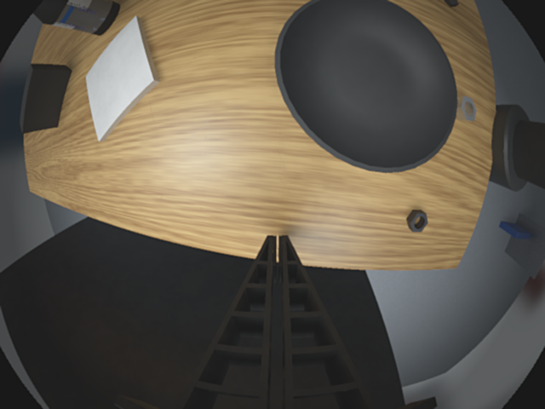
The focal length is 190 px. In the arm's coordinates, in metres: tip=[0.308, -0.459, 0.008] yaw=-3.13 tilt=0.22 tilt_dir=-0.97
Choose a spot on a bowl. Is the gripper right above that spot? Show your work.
Bowl: pixel (367, 83)
Spot straight below the gripper: (279, 235)
Gap right in the image ~ 0.059 m
Gap up in the image ~ 0.112 m
Image right, in the arm's axes = (cos(yaw), sin(yaw)) = (cos(-3.13), sin(-3.13)) = (-1.000, -0.012)
Image up, in the arm's axes = (-sin(yaw), cos(yaw)) = (0.012, -1.000)
Move = gap right * image right + gap up * image up = 0.059 * (-1.000, -0.012) + 0.112 * (0.012, -1.000) = (-0.058, -0.113) m
Target = tip + move = (0.308, -0.459) + (-0.058, -0.113) = (0.250, -0.572) m
Length of the move = sqrt((-0.058)**2 + (-0.113)**2) = 0.127 m
Lined up (within 0.02 m)? 0.127 >= 0.02, so no
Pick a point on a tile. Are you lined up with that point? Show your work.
Tile: pixel (120, 77)
Spot straight below the gripper: (279, 235)
Gap right in the image ~ -0.146 m
Gap up in the image ~ 0.149 m
Image right, in the arm's axes = (cos(yaw), sin(yaw)) = (cos(-3.13), sin(-3.13)) = (-1.000, -0.012)
Image up, in the arm's axes = (-sin(yaw), cos(yaw)) = (0.012, -1.000)
Move = gap right * image right + gap up * image up = -0.146 * (-1.000, -0.012) + 0.149 * (0.012, -1.000) = (0.148, -0.147) m
Target = tip + move = (0.308, -0.459) + (0.148, -0.147) = (0.456, -0.606) m
Length of the move = sqrt(0.148**2 + (-0.147)**2) = 0.209 m
Lined up (within 0.02 m)? 0.209 >= 0.02, so no
